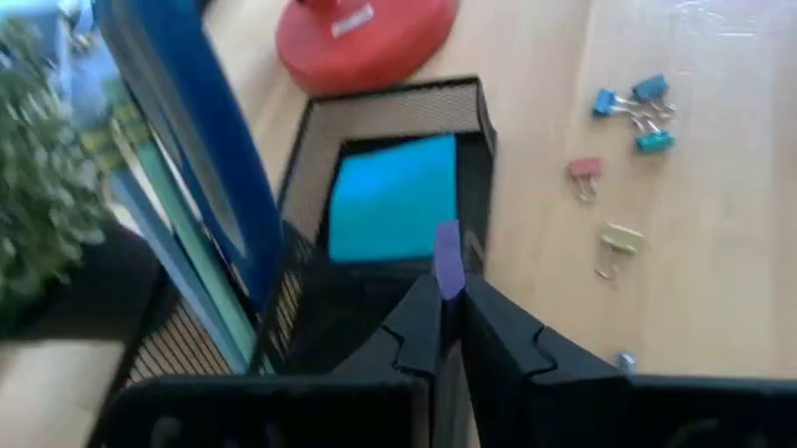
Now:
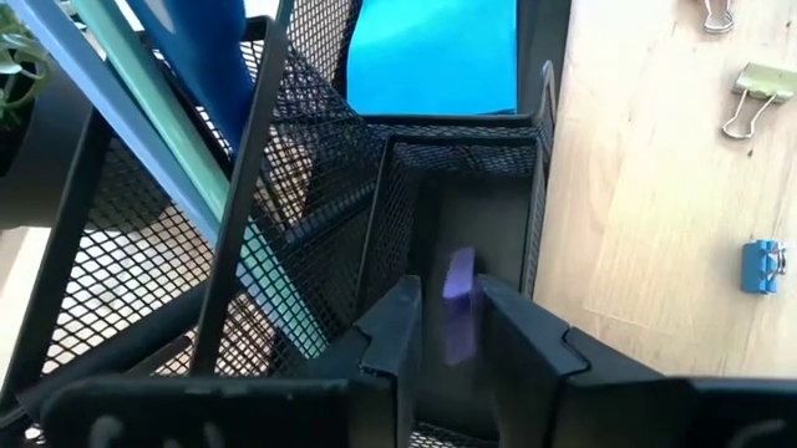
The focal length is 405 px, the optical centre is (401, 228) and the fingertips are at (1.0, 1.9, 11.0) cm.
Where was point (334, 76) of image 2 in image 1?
[318, 227]
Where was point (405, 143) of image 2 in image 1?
[373, 280]
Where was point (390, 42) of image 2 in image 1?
[363, 201]
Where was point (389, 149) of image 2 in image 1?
[361, 284]
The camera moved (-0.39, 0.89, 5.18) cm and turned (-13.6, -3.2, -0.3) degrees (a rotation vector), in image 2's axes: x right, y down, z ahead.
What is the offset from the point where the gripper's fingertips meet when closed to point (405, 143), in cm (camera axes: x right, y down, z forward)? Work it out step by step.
Same point in image 1: (373, 280)
Lens distortion: small
With the camera's turn undone = (373, 280) rotated by (13.6, 3.2, 0.3) degrees = (396, 183)
Disparity in y = 183 - 143 = 40 px
Pixels from centre = 183 - 228 = -45 px
Depth = (focal length * move down - pixels from centre * move ahead) / disparity = (405 * 0.89 - (-45) * 5.18) / 40 = (360.45 - (-233.1)) / 40 = 593.55 / 40 = 14.8 cm
Right of the camera = (x - centre x) * depth / focal length = (405 - 401) * 14.8 / 405 = 0.1 cm
Down from the camera = (y - centre y) * depth / focal length = (143 - 228) * 14.8 / 405 = -3.1 cm
Offset = (right, down, depth) - fingertips = (0.1, -3.1, 14.8) - (1.0, 1.9, 11.0) = (-0.9, -5.0, 3.8) cm
If I closed now, would that point be between the fingertips? no
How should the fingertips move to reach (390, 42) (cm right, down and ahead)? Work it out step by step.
Same point in image 1: (363, 201)
Lens distortion: small
With the camera's turn undone = (363, 201) rotated by (13.6, 3.2, 0.3) degrees = (385, 101)
Disparity in y = 101 - 42 = 59 px
Pixels from centre = 101 - 228 = -127 px
Depth = (focal length * move down - pixels from centre * move ahead) / disparity = (405 * 0.89 - (-127) * 5.18) / 59 = (360.45 - (-657.86)) / 59 = 1018.31 / 59 = 17.3 cm
Right of the camera = (x - centre x) * depth / focal length = (390 - 401) * 17.3 / 405 = -0.5 cm
Down from the camera = (y - centre y) * depth / focal length = (42 - 228) * 17.3 / 405 = -7.9 cm
Offset = (right, down, depth) - fingertips = (-0.5, -7.9, 17.3) - (1.0, 1.9, 11.0) = (-1.5, -9.8, 6.3) cm
If I closed now, would that point be between the fingertips? no
